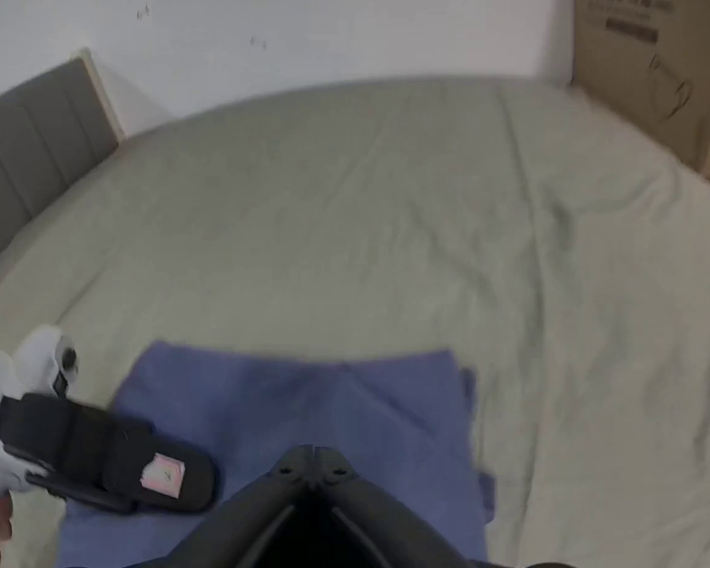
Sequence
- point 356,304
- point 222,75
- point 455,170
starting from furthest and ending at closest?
point 222,75 → point 455,170 → point 356,304

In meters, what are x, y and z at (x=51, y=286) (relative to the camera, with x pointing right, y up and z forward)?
(-0.429, 0.004, 0.371)

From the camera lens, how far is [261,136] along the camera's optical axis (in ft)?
2.072

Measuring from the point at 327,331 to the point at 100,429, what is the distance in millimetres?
170

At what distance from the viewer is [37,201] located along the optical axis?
660 mm

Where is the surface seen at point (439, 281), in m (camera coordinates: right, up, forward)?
(0.070, 0.003, 0.286)

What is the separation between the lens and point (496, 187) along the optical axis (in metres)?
0.384

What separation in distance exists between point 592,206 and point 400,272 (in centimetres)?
25.6

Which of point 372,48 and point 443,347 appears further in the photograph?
point 372,48

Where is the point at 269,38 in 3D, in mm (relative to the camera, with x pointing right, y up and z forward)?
(-223, 721, 842)

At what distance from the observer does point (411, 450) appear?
0.174 m

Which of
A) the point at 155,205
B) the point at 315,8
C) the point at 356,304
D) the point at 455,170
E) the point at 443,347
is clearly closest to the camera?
the point at 443,347

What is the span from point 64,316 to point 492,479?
1.487 ft

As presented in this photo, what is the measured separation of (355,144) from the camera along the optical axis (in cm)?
52.2

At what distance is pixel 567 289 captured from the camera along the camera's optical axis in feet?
0.865

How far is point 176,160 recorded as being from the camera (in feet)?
2.084

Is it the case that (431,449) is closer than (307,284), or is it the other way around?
(431,449)

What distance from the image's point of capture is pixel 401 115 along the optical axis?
1.999 ft

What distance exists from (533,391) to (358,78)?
0.986 meters

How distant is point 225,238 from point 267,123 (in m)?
0.441

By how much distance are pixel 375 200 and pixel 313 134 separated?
27.8 cm

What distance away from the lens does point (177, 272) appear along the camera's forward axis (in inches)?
13.47

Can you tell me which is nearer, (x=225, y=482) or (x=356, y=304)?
(x=225, y=482)
